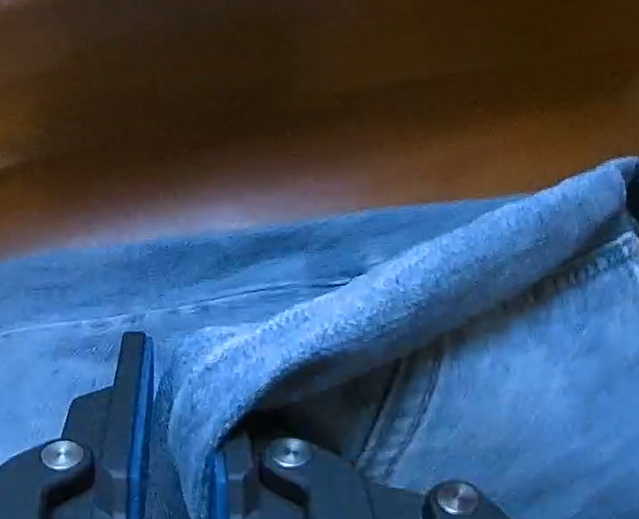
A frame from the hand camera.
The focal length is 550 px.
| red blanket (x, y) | No red blanket visible |
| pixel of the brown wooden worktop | (274,173) |
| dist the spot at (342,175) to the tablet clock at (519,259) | Not in the image |
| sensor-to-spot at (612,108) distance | 30 centimetres |
